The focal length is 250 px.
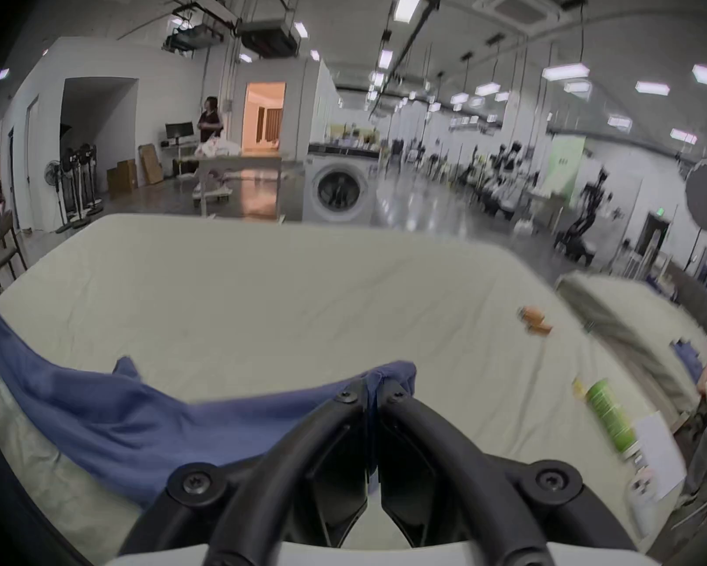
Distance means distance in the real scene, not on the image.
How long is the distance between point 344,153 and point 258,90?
19.728ft

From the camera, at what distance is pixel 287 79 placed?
490.5 centimetres

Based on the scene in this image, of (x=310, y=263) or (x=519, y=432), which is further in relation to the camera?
(x=310, y=263)

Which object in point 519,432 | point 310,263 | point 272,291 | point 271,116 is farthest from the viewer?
point 271,116

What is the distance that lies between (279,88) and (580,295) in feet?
24.432

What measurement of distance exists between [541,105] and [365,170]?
6.566 meters

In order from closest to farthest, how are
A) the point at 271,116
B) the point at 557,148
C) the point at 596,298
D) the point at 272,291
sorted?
the point at 272,291
the point at 596,298
the point at 557,148
the point at 271,116

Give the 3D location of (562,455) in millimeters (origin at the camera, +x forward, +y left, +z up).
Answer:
(230, -313, -278)

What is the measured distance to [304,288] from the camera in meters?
0.563

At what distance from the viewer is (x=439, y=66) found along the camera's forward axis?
5711mm

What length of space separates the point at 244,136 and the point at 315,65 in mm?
2685

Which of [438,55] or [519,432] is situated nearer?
[519,432]

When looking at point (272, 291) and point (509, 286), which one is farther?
point (509, 286)

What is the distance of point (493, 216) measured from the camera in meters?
4.240

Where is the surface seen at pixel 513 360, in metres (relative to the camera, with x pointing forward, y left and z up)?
(0.415, -0.316, -0.161)

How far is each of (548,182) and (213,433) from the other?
19.634ft

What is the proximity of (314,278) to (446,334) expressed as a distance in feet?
1.079

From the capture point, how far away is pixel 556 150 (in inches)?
138.35

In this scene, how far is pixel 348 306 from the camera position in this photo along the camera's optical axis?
52.4 centimetres

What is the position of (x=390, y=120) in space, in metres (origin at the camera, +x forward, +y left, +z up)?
(6.398, -1.013, 4.903)

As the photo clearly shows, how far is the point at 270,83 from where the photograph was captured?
4.954 meters

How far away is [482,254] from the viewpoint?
866 mm

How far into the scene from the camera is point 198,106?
448.0cm
